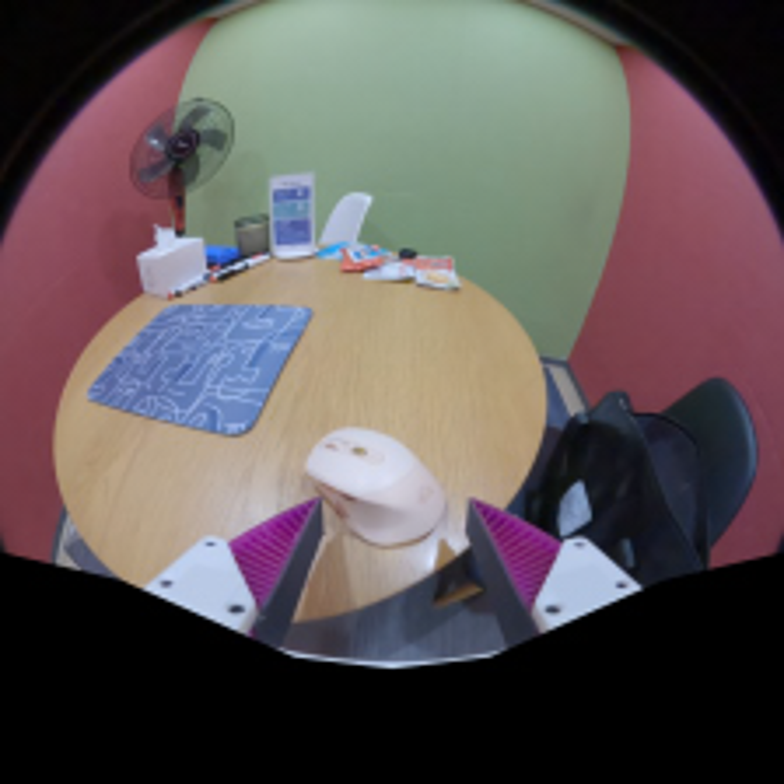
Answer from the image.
The depth of the mouse @ column 372, row 481 is 0.198 m.
Measured across, the mouse @ column 372, row 481 comes to 0.066 m.
